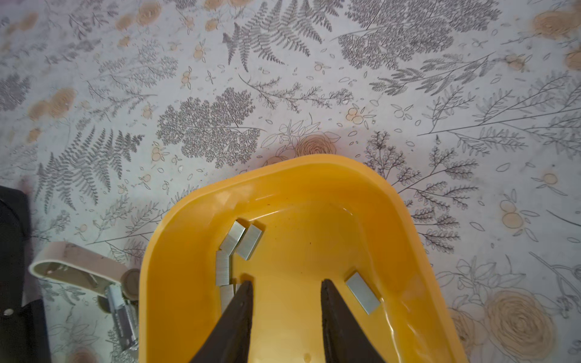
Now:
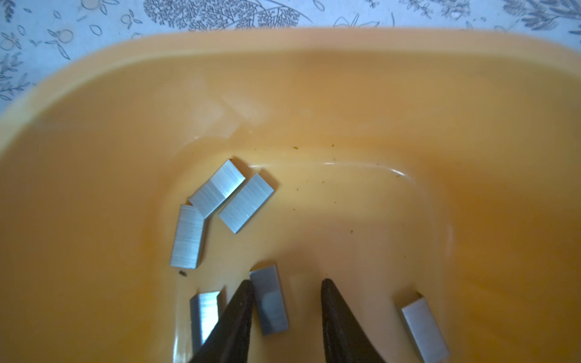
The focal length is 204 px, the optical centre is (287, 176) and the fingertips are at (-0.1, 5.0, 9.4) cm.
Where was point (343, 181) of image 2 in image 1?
[299, 215]
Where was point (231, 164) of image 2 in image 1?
[237, 222]
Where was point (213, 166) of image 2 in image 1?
[228, 226]
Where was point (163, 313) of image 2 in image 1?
[216, 312]
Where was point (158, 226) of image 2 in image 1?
[206, 265]
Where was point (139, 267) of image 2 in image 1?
[201, 287]
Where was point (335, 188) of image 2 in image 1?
[296, 220]
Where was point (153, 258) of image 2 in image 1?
[207, 282]
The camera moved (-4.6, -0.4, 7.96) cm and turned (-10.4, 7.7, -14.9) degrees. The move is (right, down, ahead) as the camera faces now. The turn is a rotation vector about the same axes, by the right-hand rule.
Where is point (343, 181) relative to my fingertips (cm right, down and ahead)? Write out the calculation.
In image 1: (299, 215)
Lens distortion: small
Corrected for the turn = (299, 215) rotated by (10.4, -7.7, 14.9) degrees = (266, 176)
Disparity in x = 266 − 343 = -77 px
Pixels from centre = 266 − 287 = -21 px
Depth = (focal length × move right − pixels from centre × move ahead) ÷ disparity = (204 × (-4.6) − (-21) × 7.96) ÷ (-77) = (-938.4 − (-167.16)) ÷ (-77) = -771.24 ÷ (-77) = 10.0 cm
Right of the camera = (x − centre x) × depth ÷ focal length = (343 − 287) × 10.0 ÷ 204 = 2.7 cm
Down from the camera = (y − centre y) × depth ÷ focal length = (181 − 176) × 10.0 ÷ 204 = 0.2 cm
Offset = (right, down, depth) − fingertips = (2.7, 0.2, 10.0) − (-0.1, 5.0, 9.4) = (2.8, -4.8, 0.6) cm
Between the fingers? no
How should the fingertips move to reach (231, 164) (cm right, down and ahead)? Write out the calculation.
In image 1: (237, 222)
Lens distortion: small
Corrected for the turn = (237, 222) rotated by (10.4, -7.7, 14.9) degrees = (202, 168)
Disparity in x = 202 − 231 = -29 px
Pixels from centre = 202 − 287 = -85 px
Depth = (focal length × move right − pixels from centre × move ahead) ÷ disparity = (204 × (-4.6) − (-85) × 7.96) ÷ (-29) = (-938.4 − (-676.6)) ÷ (-29) = -261.8 ÷ (-29) = 9.0 cm
Right of the camera = (x − centre x) × depth ÷ focal length = (231 − 287) × 9.0 ÷ 204 = -2.5 cm
Down from the camera = (y − centre y) × depth ÷ focal length = (164 − 176) × 9.0 ÷ 204 = -0.5 cm
Offset = (right, down, depth) − fingertips = (-2.5, -0.5, 9.0) − (-0.1, 5.0, 9.4) = (-2.4, -5.5, -0.4) cm
Between the fingers? no
